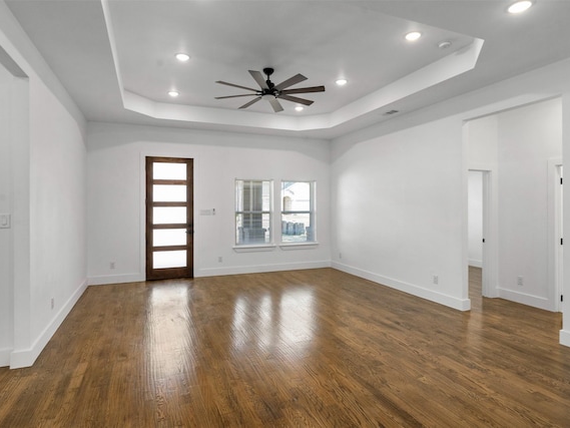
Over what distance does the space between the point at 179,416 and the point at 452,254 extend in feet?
13.1

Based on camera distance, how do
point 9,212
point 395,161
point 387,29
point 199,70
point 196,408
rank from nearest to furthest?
point 196,408 → point 9,212 → point 387,29 → point 199,70 → point 395,161

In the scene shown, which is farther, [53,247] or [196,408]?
[53,247]

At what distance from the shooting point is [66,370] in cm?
279

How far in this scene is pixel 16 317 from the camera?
2785mm

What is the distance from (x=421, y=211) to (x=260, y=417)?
4045mm

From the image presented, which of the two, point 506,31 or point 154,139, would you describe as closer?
point 506,31

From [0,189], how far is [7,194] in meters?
0.06

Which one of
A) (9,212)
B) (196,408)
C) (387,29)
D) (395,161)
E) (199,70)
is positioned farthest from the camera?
(395,161)

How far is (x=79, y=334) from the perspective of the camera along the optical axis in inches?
140

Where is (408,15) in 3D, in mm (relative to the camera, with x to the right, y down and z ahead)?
(954, -1539, 2626)

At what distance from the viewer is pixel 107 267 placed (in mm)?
5918

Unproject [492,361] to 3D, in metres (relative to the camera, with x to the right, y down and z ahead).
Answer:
(1.84, 1.31, 3.02)

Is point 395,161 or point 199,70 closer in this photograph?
point 199,70

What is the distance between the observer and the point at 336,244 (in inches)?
295

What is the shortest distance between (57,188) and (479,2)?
14.6 ft

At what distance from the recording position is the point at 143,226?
242 inches

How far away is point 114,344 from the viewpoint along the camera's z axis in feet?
10.9

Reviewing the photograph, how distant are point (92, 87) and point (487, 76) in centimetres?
471

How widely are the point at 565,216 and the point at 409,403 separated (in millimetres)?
2597

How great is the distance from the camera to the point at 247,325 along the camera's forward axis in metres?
3.90

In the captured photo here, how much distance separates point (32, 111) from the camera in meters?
2.92

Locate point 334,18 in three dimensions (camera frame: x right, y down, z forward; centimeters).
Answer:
(46, -183, 316)
